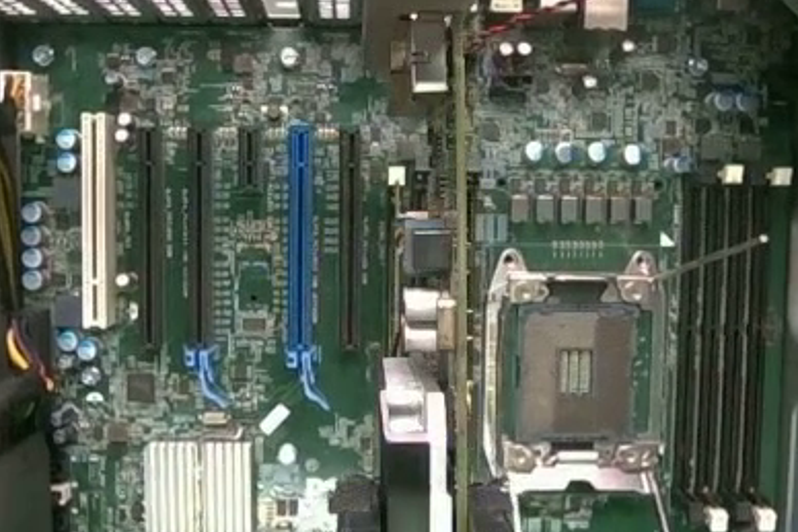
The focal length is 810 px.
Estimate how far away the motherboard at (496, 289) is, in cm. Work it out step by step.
Real size ~ 30.7 cm
Edge pixels: (49, 312), (783, 275)
Size in pixels = sqrt((783 - 49)**2 + (312 - 275)**2) = 735 px
Distance from the camera = focal length * real size / size in pixels = 810 * 30.7 / 735 = 33.8 cm
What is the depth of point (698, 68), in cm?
33.8
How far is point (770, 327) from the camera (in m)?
0.343
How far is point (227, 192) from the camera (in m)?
0.334
